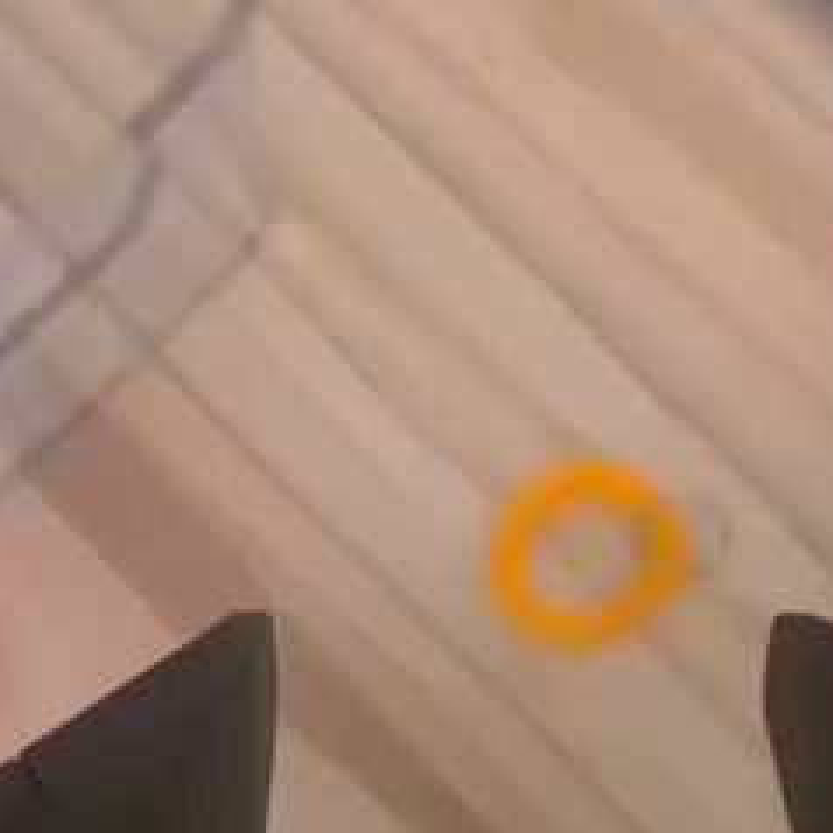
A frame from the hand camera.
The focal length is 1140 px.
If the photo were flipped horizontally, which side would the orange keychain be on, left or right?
left
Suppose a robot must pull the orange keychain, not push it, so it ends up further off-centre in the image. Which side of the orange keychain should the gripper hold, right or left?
right
